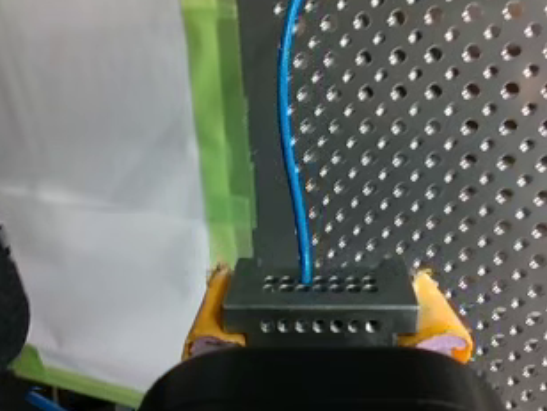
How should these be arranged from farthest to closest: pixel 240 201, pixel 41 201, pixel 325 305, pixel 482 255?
pixel 41 201 → pixel 240 201 → pixel 482 255 → pixel 325 305

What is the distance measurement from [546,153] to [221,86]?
0.204 m

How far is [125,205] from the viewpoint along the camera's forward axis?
1.479ft

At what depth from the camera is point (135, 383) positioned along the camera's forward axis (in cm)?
53.0

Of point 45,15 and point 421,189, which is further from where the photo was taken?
point 45,15

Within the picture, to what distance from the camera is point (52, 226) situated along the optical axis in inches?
20.40

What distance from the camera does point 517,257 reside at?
31.0cm

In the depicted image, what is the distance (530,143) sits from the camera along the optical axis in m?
0.288

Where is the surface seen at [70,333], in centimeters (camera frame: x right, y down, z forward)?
(-20.5, 12.9, 55.5)

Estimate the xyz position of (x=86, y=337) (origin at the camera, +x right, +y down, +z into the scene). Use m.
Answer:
(-0.185, 0.130, 0.542)

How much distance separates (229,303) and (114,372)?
477 mm

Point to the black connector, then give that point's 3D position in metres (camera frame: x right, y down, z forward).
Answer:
[324,289], at (0.011, 0.018, 0.115)

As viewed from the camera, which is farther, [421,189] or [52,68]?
[52,68]

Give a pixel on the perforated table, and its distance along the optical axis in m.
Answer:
[510,169], 0.294 m

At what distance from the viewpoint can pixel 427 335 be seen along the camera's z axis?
11.0cm

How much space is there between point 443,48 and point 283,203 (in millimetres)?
145

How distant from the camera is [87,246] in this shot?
1.631 feet

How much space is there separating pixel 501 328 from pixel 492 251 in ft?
0.178

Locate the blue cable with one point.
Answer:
[288, 143]

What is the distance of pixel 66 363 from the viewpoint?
57.4 cm
